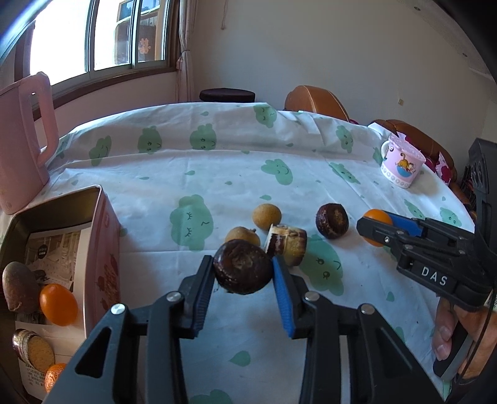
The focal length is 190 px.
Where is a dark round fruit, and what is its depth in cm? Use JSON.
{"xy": [242, 267], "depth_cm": 10.4}
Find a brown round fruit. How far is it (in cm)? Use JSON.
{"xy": [266, 215], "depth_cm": 17.3}
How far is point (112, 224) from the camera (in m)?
0.144
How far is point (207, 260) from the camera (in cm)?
10.5
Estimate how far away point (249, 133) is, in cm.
30.0
